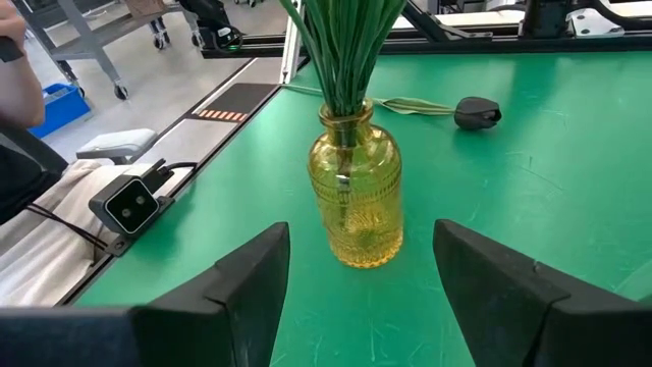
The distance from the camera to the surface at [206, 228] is 13.3 inches.
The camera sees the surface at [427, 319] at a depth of 9.0 inches.
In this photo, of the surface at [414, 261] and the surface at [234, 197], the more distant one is the surface at [234, 197].
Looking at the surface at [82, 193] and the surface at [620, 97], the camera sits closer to the surface at [620, 97].
